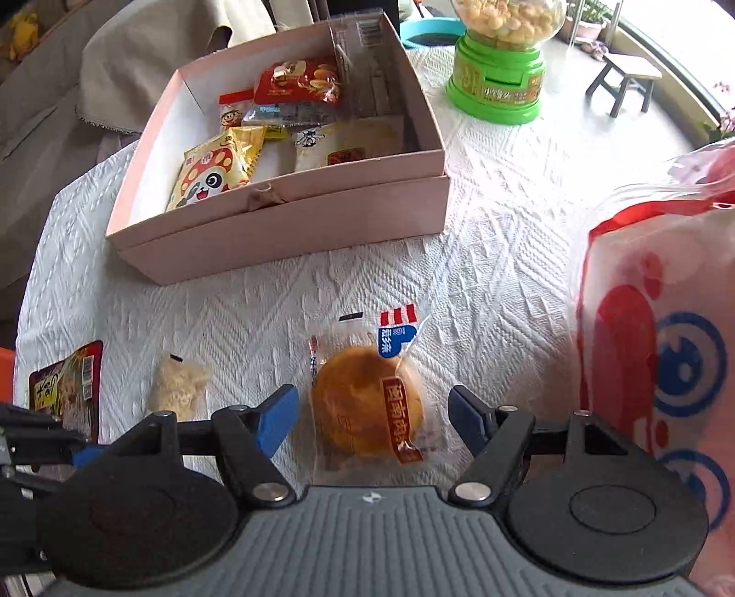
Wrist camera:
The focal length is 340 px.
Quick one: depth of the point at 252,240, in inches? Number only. 7.3
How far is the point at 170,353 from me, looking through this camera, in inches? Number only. 7.8
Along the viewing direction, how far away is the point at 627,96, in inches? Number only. 37.5
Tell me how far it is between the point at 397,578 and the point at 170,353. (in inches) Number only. 8.3
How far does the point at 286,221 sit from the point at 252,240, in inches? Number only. 1.0
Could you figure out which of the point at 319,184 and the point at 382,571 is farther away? point at 319,184
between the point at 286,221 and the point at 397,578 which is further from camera point at 286,221
